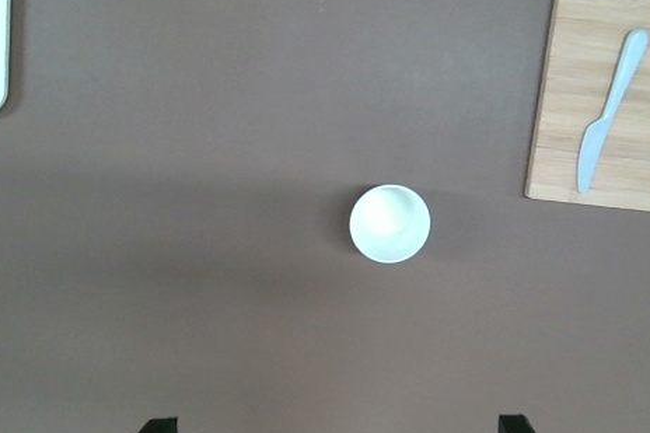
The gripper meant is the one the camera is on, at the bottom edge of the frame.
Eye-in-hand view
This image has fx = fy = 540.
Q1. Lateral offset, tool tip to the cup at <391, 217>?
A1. About 3.1 centimeters to the right.

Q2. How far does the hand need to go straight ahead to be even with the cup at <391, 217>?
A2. That'd be 37.2 centimeters.

